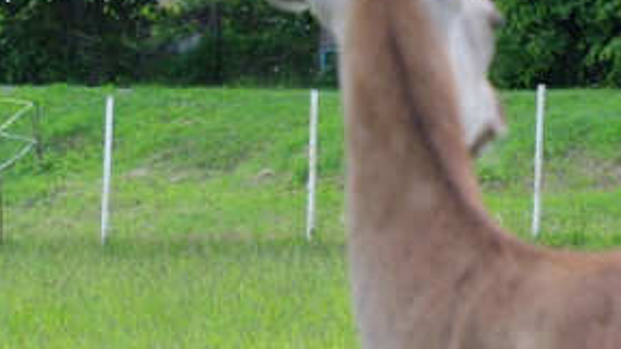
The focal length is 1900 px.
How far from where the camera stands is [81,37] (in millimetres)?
43639

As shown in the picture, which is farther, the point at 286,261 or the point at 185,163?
the point at 185,163

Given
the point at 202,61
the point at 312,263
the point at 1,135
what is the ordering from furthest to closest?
the point at 202,61, the point at 1,135, the point at 312,263

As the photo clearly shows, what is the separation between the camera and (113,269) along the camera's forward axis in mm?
17042

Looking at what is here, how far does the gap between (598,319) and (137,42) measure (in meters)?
42.3

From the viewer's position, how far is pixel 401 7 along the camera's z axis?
3500 mm

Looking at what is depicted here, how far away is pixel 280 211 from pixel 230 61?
62.6 ft

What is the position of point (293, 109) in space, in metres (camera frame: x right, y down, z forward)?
(-0.27, -1.01, 29.79)

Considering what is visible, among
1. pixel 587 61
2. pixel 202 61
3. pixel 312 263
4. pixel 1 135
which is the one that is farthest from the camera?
pixel 202 61

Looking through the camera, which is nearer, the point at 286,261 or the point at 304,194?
the point at 286,261

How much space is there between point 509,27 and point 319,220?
14603 mm

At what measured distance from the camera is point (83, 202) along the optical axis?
25.6 metres

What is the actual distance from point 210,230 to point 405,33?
19.0 m

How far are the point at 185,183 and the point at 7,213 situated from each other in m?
2.54

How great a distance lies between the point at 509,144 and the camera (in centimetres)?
2554

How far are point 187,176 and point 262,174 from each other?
3.77ft

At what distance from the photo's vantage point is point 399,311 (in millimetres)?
3563

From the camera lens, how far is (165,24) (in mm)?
45829

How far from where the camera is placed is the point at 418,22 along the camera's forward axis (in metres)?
3.50

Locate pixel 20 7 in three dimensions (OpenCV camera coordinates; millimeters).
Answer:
(-6693, -3846, 43985)

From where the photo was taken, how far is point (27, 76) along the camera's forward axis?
42.4 meters

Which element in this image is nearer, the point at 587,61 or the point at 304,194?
the point at 304,194

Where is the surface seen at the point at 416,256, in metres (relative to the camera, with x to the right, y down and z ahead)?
(0.20, 0.15, 3.55)
